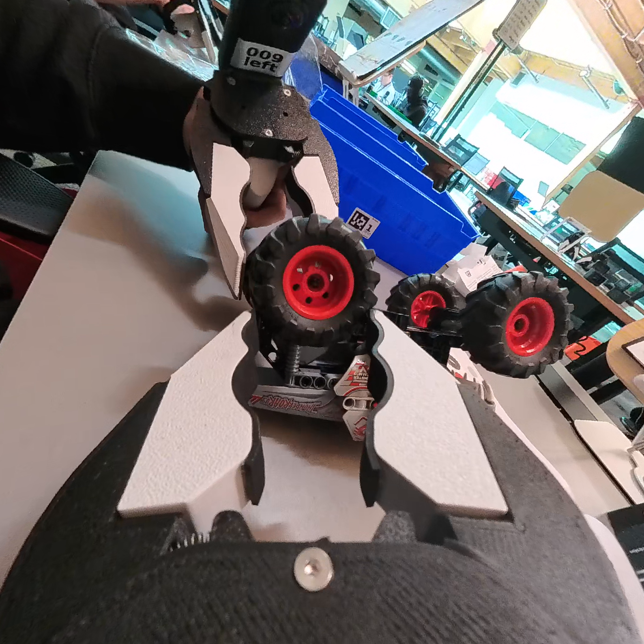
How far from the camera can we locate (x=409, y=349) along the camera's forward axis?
10.6 centimetres

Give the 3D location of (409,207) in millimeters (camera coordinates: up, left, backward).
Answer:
(149, -116, -444)

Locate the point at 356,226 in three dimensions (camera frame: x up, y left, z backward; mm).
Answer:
(133, -48, -472)

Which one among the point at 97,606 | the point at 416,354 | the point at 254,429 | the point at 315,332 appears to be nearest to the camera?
the point at 97,606

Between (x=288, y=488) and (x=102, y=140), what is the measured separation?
0.308 metres

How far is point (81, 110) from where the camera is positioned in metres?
0.251

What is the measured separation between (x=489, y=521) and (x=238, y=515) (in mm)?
46

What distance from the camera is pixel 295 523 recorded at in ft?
0.527

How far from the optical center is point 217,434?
0.074 m

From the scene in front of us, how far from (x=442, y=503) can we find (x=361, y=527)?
142 mm

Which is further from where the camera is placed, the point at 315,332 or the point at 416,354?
the point at 315,332

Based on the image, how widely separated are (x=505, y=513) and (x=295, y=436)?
15.1cm

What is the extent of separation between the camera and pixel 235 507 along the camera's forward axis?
2.74 inches

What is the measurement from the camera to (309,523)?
0.539 ft

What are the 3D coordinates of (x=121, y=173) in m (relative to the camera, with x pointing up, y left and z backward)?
(0.132, 0.181, -0.299)

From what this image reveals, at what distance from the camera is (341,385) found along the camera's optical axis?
170mm

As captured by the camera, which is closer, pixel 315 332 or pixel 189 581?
pixel 189 581

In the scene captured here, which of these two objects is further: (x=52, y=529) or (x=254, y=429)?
(x=254, y=429)

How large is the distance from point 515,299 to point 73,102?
32.8cm

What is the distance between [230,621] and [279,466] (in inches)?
5.65

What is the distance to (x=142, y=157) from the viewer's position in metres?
0.295

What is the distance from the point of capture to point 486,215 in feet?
7.267

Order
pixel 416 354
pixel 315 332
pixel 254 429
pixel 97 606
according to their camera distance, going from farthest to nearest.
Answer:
pixel 315 332 > pixel 416 354 > pixel 254 429 > pixel 97 606
